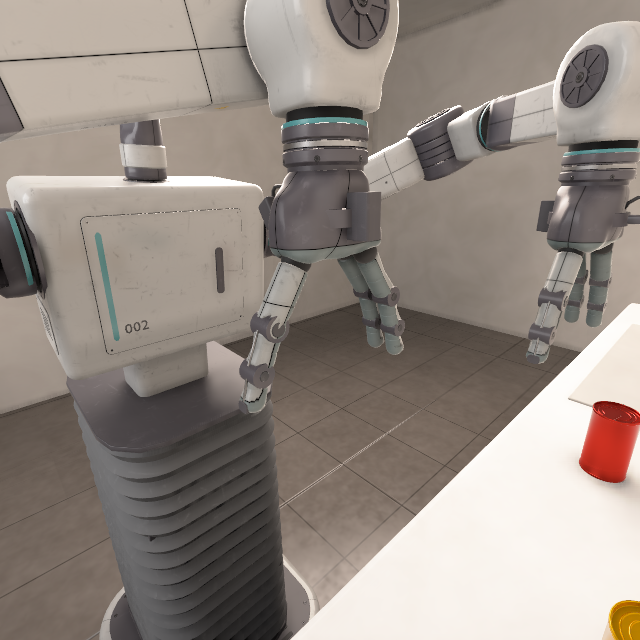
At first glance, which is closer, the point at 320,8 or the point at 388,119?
the point at 320,8

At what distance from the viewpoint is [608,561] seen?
0.42 metres

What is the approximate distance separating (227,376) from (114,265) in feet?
1.05

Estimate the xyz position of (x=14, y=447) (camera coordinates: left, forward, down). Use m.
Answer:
(1.658, 2.028, 0.692)

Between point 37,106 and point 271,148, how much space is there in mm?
3289

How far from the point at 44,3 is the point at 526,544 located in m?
0.63

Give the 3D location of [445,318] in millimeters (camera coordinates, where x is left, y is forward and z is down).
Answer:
(-1287, 3833, -15)

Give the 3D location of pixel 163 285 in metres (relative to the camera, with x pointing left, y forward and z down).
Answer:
(0.246, 0.588, -0.054)

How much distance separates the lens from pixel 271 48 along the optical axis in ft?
0.75

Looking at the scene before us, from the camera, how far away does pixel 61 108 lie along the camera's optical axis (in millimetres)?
206

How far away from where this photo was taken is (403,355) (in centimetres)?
301.7

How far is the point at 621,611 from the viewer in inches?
11.29

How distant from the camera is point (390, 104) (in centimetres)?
371.8

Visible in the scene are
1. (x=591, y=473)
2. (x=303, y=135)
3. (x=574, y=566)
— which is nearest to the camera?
(x=303, y=135)

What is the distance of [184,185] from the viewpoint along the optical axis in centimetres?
57.2

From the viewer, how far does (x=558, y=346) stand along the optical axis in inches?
122.52

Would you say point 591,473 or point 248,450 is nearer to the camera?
point 591,473

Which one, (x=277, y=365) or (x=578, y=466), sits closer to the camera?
(x=578, y=466)

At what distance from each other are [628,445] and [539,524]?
17.5 cm

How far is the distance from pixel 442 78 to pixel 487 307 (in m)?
2.07

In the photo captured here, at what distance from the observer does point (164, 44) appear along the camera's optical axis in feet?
0.74

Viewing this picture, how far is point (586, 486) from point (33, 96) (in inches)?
28.31

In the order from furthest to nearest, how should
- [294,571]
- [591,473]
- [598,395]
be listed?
[294,571] > [598,395] > [591,473]
